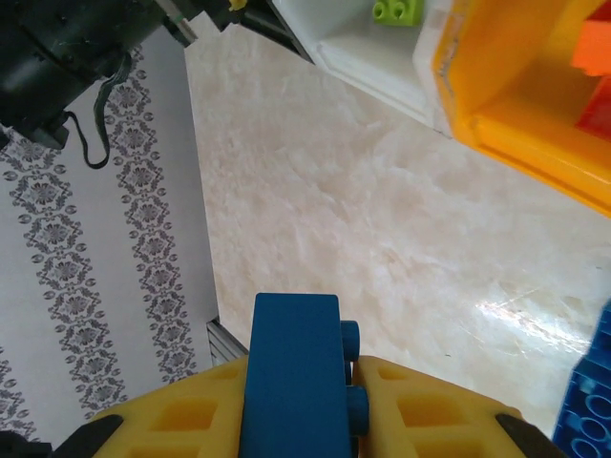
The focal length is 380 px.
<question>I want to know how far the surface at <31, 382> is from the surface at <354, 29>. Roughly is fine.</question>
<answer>66 cm.</answer>
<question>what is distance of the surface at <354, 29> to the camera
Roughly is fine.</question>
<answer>26 cm.</answer>
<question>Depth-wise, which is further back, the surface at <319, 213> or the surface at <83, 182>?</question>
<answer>The surface at <83, 182>.</answer>
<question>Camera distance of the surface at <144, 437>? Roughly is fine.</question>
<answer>6 cm.</answer>
